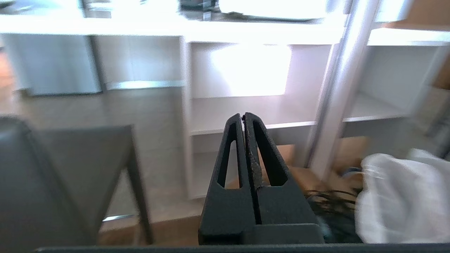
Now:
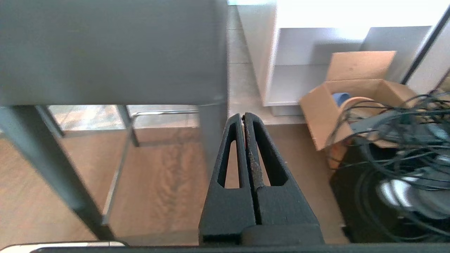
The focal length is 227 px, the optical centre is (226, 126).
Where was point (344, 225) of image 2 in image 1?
out of view
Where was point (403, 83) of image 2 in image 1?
[306, 167]
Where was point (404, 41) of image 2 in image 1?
[301, 133]
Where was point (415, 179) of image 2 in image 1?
out of view
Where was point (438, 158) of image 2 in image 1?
out of view
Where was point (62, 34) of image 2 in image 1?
out of view
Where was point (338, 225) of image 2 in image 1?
out of view
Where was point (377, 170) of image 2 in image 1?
out of view
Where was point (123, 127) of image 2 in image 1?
hidden
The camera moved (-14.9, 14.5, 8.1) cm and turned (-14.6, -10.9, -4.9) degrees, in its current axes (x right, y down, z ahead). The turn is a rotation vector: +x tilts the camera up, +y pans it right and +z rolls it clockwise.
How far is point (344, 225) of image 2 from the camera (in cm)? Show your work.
Same point in image 1: out of view, so can't triangulate
Depth ≈ 74.2 cm
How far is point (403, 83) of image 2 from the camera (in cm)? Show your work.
Same point in image 1: (306, 167)
Lens distortion: small
Without the rotation = (306, 167) rotated by (14.6, 10.9, 4.9) degrees = (355, 119)
Parallax in x = 355 - 403 = -48 px
Pixels from centre = 355 - 226 = 129 px
Depth = (focal length × move right - pixels from centre × move ahead) / parallax = (227 × (-14.9) - 129 × 8.1) / (-48) = (-3382.3 - 1044.9) / (-48) = -4427.2 / (-48) = 92.2 cm
